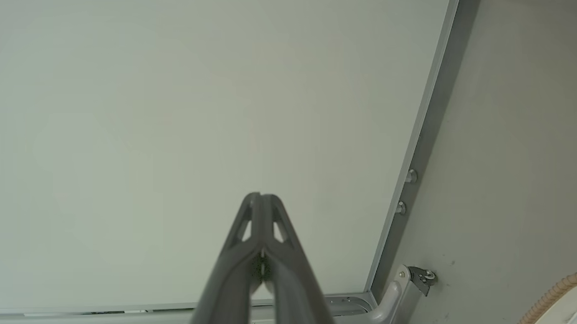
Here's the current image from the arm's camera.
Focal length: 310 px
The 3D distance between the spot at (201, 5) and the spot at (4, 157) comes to 50 cm.
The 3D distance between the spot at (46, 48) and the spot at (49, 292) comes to 63 cm.
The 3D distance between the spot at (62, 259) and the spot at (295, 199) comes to 60 cm.
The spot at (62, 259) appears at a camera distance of 68 cm.
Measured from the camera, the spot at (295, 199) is 75 cm away.
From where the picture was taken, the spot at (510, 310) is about 56 cm away.
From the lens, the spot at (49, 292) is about 72 cm away.
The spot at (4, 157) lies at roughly 55 cm from the camera.
